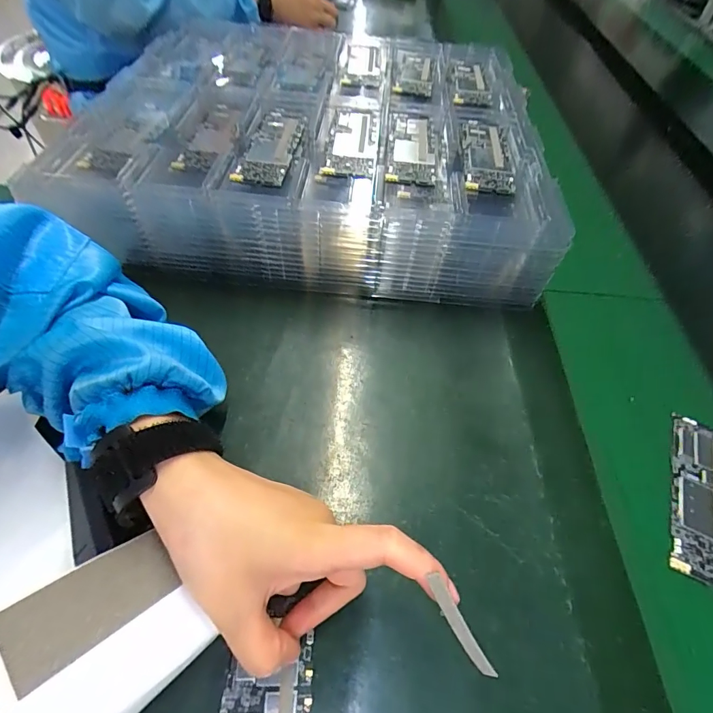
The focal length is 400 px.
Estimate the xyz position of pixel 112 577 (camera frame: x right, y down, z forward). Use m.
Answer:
(-0.116, 0.104, 0.190)

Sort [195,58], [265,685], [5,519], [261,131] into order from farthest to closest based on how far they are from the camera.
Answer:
[195,58], [261,131], [5,519], [265,685]

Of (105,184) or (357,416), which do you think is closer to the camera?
(357,416)

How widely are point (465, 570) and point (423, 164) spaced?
33.4 centimetres

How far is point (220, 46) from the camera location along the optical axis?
0.529 m

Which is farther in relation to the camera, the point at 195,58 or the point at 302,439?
the point at 195,58

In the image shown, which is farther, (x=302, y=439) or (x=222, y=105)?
(x=222, y=105)

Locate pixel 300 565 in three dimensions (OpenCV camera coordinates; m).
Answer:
(-0.026, 0.097, 0.187)

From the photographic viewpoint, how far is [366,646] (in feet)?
0.715

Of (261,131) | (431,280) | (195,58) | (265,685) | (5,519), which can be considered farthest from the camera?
(195,58)

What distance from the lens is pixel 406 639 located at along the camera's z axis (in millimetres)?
222

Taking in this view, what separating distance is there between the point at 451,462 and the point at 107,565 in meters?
0.210

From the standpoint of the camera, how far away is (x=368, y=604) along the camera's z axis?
22.7 cm

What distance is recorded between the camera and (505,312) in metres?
0.366

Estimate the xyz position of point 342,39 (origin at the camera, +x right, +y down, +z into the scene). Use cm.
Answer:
(-2.0, -44.7, 56.6)

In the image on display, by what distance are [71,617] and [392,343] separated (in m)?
0.261

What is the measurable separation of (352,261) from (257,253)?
82 millimetres

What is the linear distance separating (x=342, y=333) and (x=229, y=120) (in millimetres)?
268

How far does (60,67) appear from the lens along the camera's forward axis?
796 mm

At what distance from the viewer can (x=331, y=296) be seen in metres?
0.374

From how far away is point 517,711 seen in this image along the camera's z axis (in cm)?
20.7

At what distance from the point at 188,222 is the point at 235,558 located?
26.1 centimetres

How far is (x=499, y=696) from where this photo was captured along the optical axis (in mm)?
211
